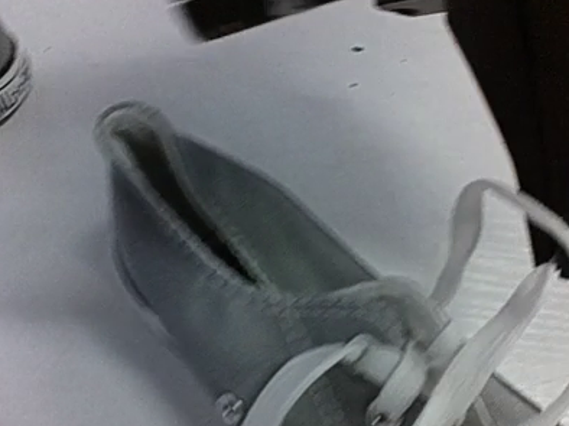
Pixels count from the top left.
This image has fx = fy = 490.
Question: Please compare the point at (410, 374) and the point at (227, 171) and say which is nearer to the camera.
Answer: the point at (410, 374)

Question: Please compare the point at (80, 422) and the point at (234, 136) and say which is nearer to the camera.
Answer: the point at (80, 422)

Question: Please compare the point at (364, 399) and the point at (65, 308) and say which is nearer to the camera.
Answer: the point at (364, 399)

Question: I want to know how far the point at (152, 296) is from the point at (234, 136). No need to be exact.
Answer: approx. 11 centimeters

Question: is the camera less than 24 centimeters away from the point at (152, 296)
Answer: yes

